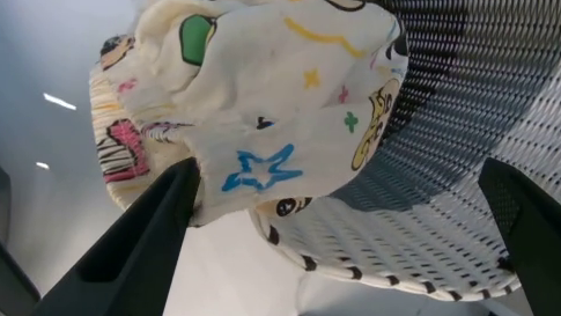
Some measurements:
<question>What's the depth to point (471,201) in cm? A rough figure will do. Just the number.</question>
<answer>42</answer>
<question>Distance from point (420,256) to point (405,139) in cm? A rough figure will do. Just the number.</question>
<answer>30</answer>
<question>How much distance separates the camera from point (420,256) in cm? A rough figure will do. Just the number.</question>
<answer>32</answer>
